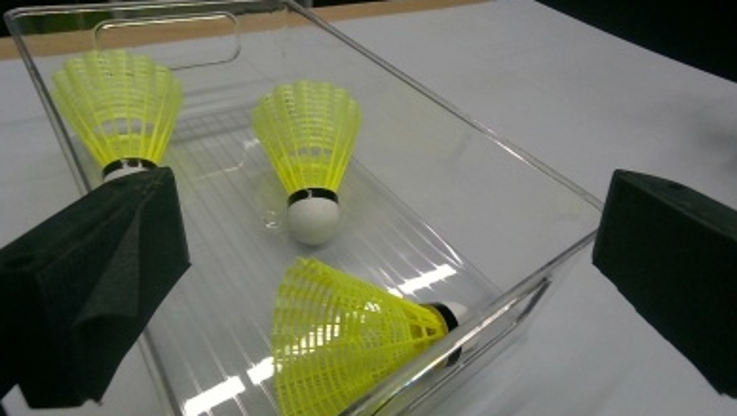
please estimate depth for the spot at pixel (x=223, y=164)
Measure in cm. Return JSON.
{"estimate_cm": 25.8}
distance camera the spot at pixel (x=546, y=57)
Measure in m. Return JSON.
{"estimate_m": 0.495}
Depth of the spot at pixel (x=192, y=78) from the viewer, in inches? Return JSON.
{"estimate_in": 11.2}
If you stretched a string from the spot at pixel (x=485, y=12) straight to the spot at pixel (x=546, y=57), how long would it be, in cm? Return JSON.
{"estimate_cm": 15.2}
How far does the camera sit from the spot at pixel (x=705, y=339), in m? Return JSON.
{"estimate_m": 0.064}
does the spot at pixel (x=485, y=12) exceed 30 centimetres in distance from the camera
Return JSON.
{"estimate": true}
